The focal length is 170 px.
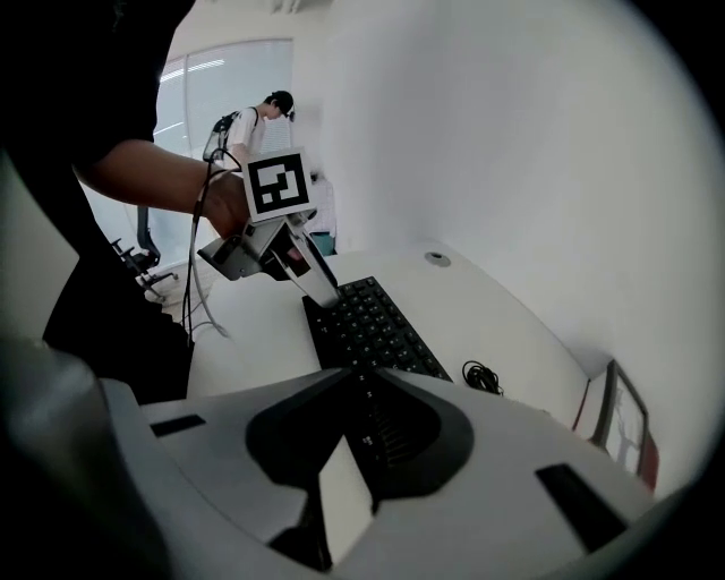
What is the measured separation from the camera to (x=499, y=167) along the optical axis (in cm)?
27.1

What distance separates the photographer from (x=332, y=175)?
1333 mm

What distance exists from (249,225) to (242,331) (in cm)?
16.5

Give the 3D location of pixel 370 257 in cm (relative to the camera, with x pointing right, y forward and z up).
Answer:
(1.9, 39.6, 6.7)

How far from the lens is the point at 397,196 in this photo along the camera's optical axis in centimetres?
64.4

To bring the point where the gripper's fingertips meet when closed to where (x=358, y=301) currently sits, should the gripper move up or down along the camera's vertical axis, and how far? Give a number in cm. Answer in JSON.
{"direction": "up", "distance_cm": 2.9}

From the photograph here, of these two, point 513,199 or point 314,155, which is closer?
point 513,199

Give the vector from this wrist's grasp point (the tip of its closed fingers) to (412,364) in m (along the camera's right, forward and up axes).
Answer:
(0.066, 0.081, -0.039)

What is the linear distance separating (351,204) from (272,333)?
1079mm

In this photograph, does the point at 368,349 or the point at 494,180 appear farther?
the point at 494,180

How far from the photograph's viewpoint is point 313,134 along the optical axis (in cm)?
139.4

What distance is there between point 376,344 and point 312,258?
0.421 feet

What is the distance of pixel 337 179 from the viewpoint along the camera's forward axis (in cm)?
126.3

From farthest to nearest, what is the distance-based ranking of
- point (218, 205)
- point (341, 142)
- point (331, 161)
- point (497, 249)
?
point (331, 161) > point (341, 142) > point (497, 249) > point (218, 205)

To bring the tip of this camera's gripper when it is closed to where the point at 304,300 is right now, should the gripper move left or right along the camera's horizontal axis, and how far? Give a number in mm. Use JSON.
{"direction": "left", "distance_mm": 87}

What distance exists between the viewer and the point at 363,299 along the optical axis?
266 mm

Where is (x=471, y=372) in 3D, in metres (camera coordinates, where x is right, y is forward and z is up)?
(0.140, 0.184, -0.111)

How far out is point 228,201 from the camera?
0.143 meters

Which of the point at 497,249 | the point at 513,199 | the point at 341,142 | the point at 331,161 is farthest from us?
the point at 331,161

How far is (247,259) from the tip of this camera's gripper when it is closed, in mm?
163

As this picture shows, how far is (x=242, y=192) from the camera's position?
146mm

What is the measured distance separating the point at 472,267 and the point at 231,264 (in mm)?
488

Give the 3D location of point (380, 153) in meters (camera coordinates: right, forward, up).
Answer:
(0.078, 0.651, 0.594)

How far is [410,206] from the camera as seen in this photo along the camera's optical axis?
0.592 meters

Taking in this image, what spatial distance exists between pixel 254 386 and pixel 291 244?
0.175 meters

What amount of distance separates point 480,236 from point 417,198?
271 millimetres

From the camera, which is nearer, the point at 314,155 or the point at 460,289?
the point at 460,289
